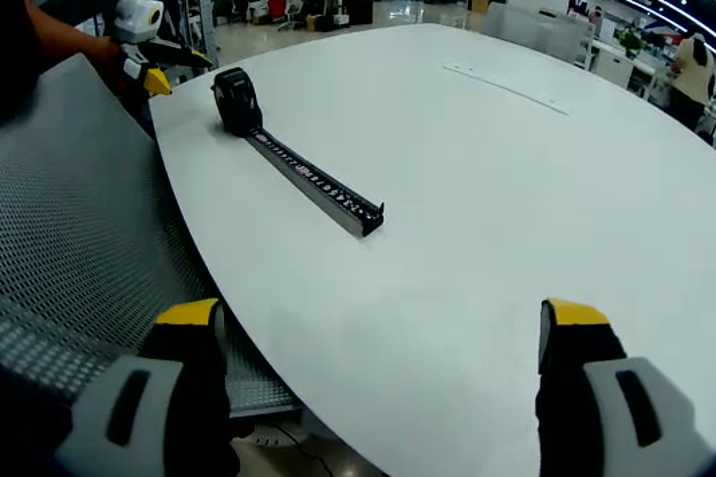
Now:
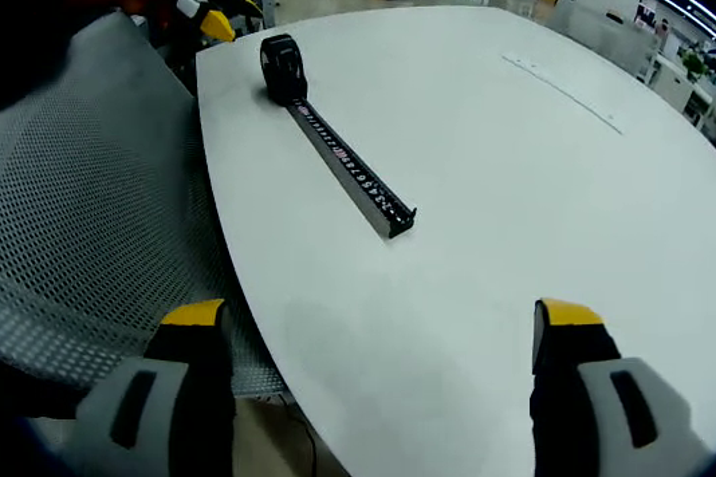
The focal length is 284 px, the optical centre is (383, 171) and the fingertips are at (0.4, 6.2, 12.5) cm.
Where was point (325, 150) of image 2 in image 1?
[287, 170]
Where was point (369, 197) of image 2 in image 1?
[337, 203]
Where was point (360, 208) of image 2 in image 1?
[329, 214]
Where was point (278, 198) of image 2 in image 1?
[249, 218]
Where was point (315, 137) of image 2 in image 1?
[276, 160]
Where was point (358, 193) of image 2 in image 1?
[326, 202]
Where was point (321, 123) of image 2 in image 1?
[280, 147]
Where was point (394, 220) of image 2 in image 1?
[365, 219]
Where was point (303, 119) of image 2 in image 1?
[262, 146]
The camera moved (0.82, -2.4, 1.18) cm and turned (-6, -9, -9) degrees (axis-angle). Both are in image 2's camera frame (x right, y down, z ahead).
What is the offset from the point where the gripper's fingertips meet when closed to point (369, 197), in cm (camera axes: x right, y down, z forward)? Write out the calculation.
In image 1: (337, 203)
Lens distortion: small
Corrected for the turn = (337, 203) rotated by (6, 9, 9) degrees = (380, 169)
Parallax in y = 169 − 197 = -28 px
Pixels from centre = 169 − 171 = -2 px
Depth = (focal length × move down − pixels from centre × move ahead) ÷ parallax = (284 × (-2.4) − (-2) × 1.18) ÷ (-28) = (-681.6 − (-2.36)) ÷ (-28) = -679.24 ÷ (-28) = 24.3 cm
Right of the camera = (x − centre x) × depth ÷ focal length = (369 − 383) × 24.3 ÷ 284 = -1.2 cm
Down from the camera = (y − centre y) × depth ÷ focal length = (197 − 171) × 24.3 ÷ 284 = 2.2 cm
Offset = (right, down, depth) − fingertips = (-1.2, 2.2, 24.3) − (0.4, 6.2, 12.5) = (-1.6, -4.0, 11.8) cm
Between the fingers? no
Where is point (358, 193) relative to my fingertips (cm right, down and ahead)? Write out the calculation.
In image 1: (326, 202)
Lens distortion: small
Corrected for the turn = (326, 202) rotated by (6, 9, 9) degrees = (370, 166)
Parallax in y = 166 − 193 = -27 px
Pixels from centre = 166 − 171 = -5 px
Depth = (focal length × move down − pixels from centre × move ahead) ÷ parallax = (284 × (-2.4) − (-5) × 1.18) ÷ (-27) = (-681.6 − (-5.9)) ÷ (-27) = -675.7 ÷ (-27) = 25.0 cm
Right of the camera = (x − centre x) × depth ÷ focal length = (358 − 383) × 25.0 ÷ 284 = -2.2 cm
Down from the camera = (y − centre y) × depth ÷ focal length = (193 − 171) × 25.0 ÷ 284 = 1.9 cm
Offset = (right, down, depth) − fingertips = (-2.2, 1.9, 25.0) − (0.4, 6.2, 12.5) = (-2.6, -4.3, 12.5) cm
Between the fingers? no
